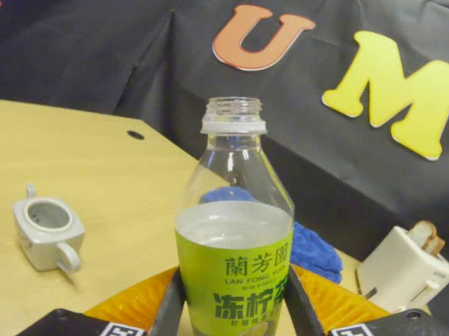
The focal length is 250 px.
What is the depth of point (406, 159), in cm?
52.8
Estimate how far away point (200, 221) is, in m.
0.107
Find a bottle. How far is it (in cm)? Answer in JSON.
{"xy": [234, 207], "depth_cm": 10.8}
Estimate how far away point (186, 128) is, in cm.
87.0
